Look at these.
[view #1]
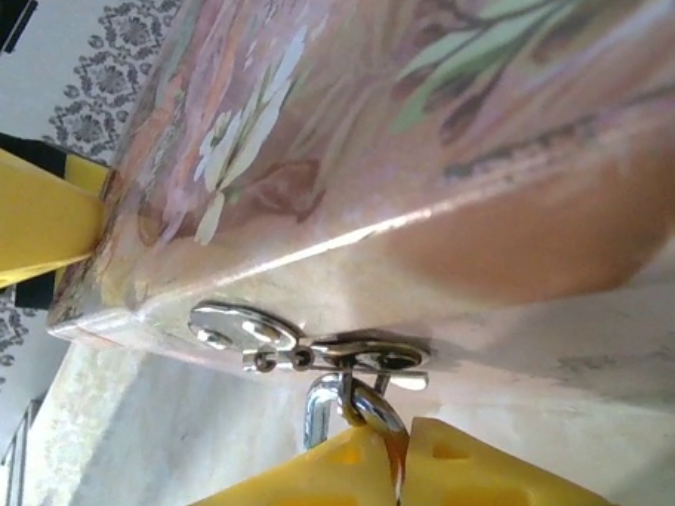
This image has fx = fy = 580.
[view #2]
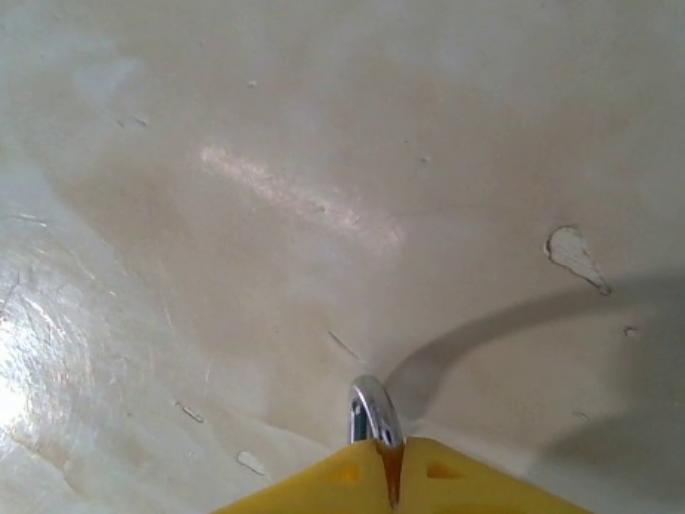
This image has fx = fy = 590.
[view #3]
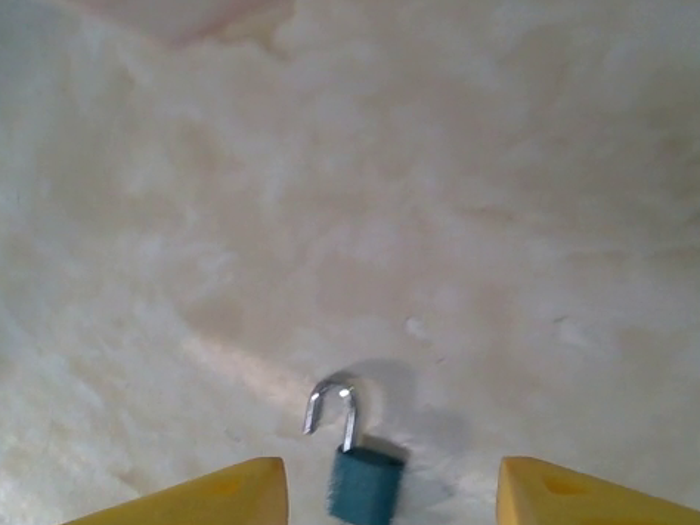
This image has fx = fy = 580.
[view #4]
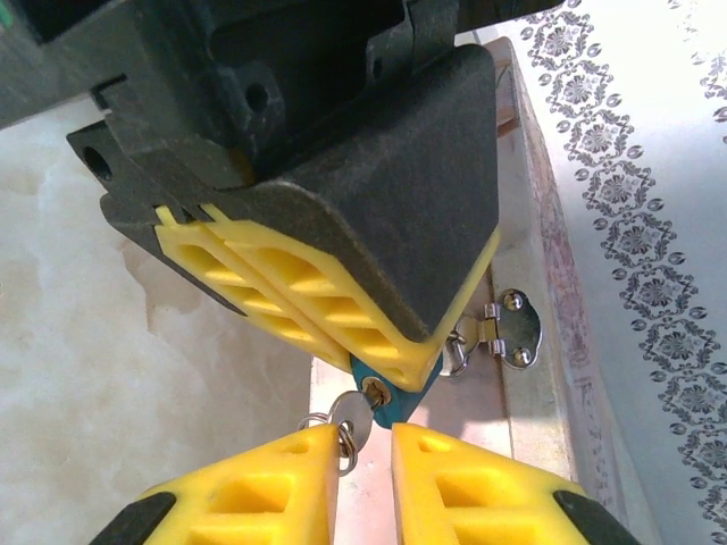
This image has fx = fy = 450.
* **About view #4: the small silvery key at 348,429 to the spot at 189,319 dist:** 11.7 cm
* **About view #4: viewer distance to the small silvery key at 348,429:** 9.7 cm
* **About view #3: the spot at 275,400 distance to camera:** 22.2 cm
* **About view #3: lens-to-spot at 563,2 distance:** 17.9 cm
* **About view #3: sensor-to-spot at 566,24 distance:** 17.9 cm
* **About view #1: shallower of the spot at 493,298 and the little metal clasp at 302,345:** the spot at 493,298
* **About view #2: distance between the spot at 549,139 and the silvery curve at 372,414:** 5.3 cm
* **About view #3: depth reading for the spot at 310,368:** 21.6 cm
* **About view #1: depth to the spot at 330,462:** 7.8 cm
